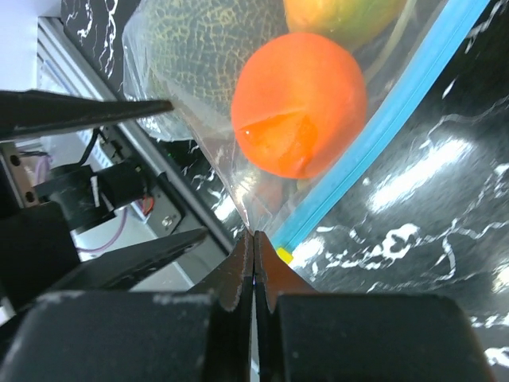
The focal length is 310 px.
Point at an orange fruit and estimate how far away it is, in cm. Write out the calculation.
Pixel: (299, 103)
Opposite edges: (258, 165), (337, 45)
Span in pixels = sqrt((337 - 258)^2 + (165 - 45)^2) = 144 px
Real span ≈ 7.5 cm
Distance from the camera = focal length * real span / span in pixels = 310 * 7.5 / 144 = 16.1 cm
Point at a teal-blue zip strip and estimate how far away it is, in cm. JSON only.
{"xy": [352, 170], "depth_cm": 16.3}
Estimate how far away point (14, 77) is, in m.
0.568
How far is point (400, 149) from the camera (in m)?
0.251
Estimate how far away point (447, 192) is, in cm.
24.3
